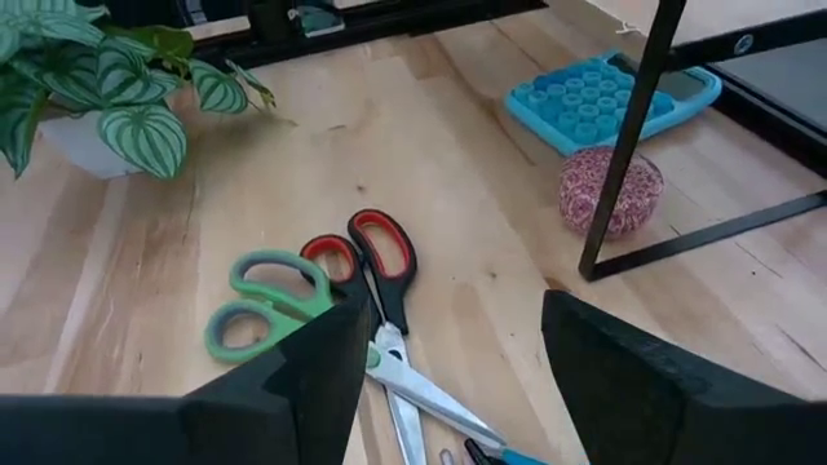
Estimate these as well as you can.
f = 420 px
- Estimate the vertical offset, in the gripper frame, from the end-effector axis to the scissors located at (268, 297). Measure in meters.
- down by 0.07 meters
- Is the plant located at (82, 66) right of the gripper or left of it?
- left
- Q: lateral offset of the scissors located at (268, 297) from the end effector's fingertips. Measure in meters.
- left by 0.10 meters
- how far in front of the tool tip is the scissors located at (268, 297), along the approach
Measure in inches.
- approx. 5 inches
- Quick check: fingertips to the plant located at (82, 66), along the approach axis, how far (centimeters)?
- approx. 23 centimeters
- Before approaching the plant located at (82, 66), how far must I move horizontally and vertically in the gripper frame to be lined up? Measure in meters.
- left by 0.26 meters, up by 0.07 meters
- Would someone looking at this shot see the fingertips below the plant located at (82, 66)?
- yes
